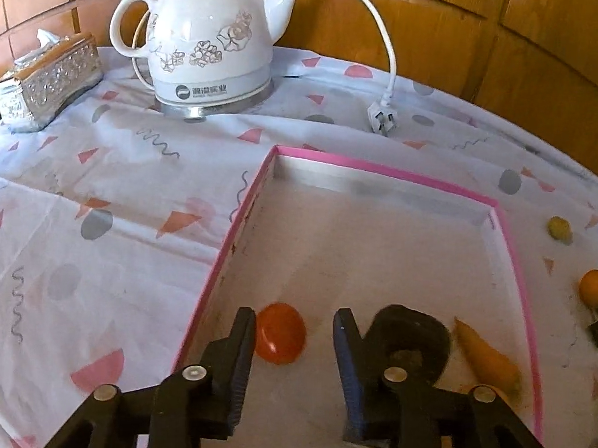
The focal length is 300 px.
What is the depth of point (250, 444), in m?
0.115
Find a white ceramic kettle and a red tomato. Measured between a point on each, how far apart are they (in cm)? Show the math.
White ceramic kettle: at (212, 33), depth ≈ 23.3 cm
Red tomato: at (280, 342), depth ≈ 12.9 cm
Gap in the image plane ≈ 25.2 cm
Depth gap = 23.3 − 12.9 = 10.4 cm
Total distance = √(gap in the image plane² + depth gap²) = √(25.2² + 10.4²) = 27.3 cm
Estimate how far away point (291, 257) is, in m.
0.187
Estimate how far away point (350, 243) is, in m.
0.197
